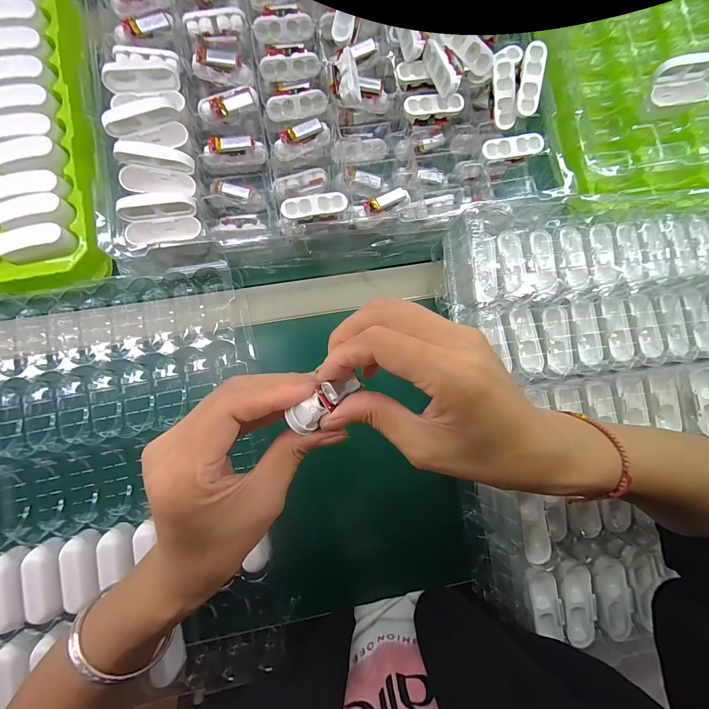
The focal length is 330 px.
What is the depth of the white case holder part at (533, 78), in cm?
32.3
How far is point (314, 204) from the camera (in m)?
0.318
